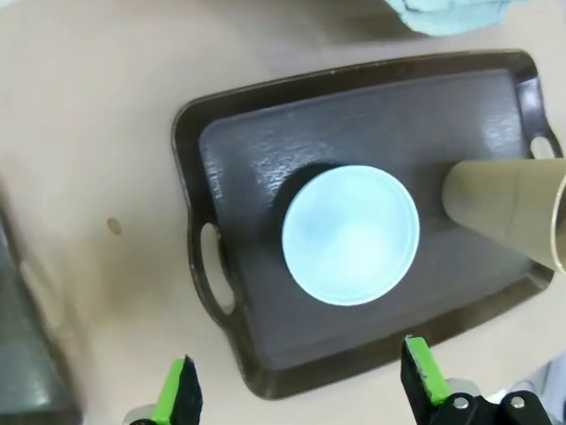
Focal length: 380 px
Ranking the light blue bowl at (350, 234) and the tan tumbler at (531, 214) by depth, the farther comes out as the light blue bowl.
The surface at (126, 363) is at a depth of 335 mm.
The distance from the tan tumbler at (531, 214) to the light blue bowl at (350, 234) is 151 mm.
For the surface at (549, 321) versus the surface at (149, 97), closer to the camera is the surface at (149, 97).
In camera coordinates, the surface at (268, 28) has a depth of 321 mm.
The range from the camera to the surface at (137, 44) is 290 mm.
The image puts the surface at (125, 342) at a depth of 331 mm.
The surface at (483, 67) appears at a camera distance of 372 mm.
